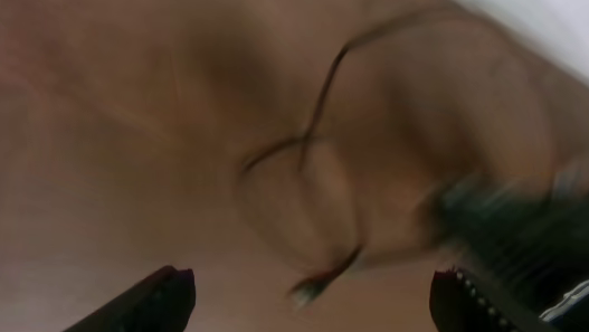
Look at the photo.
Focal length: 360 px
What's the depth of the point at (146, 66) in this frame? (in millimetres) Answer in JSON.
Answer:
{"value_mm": 323}
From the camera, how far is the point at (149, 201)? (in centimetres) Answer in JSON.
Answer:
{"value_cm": 30.2}
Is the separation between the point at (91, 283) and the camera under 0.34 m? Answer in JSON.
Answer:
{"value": true}
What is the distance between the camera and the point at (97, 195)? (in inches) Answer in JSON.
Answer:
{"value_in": 11.3}
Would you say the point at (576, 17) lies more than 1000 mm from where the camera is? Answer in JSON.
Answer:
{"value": false}
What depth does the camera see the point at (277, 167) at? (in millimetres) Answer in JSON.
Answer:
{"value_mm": 354}
